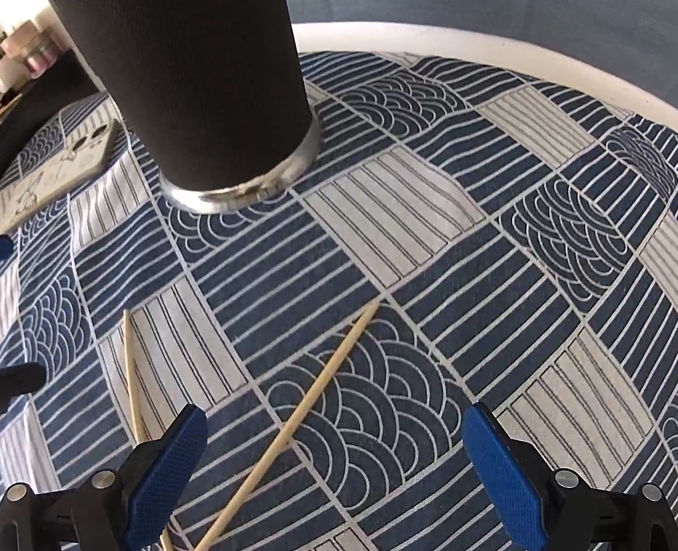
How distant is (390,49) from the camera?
0.28 meters

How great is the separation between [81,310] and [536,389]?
10.17 inches

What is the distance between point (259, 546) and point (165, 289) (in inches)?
5.49

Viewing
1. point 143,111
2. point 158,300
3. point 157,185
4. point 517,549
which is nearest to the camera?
point 517,549

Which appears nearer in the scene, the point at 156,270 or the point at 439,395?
the point at 439,395

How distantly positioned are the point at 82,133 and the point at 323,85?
0.27 m

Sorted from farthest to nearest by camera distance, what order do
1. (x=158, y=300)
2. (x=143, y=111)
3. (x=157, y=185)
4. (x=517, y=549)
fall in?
(x=157, y=185) > (x=158, y=300) > (x=143, y=111) > (x=517, y=549)

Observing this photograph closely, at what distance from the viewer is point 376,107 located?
22.4 cm

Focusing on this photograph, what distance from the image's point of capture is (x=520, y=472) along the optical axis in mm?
68

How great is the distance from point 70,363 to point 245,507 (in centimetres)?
13.9

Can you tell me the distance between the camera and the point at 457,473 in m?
0.12

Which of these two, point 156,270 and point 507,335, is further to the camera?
point 156,270

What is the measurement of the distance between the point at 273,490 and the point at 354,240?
0.406 ft

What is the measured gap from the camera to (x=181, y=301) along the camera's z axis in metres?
0.17

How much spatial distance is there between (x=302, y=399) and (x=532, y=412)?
0.10m

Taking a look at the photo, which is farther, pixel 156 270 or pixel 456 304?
pixel 156 270

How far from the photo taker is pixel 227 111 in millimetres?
146

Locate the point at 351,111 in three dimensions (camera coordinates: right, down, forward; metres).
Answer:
(0.009, -0.115, 0.224)

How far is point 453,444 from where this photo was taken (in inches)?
4.92

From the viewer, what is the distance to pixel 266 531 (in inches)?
4.51

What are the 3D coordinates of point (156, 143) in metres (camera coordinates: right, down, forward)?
(-0.096, -0.074, 0.158)

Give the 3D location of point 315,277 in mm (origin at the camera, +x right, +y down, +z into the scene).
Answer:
(-11, 1, 167)

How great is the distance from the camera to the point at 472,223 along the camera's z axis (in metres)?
0.17
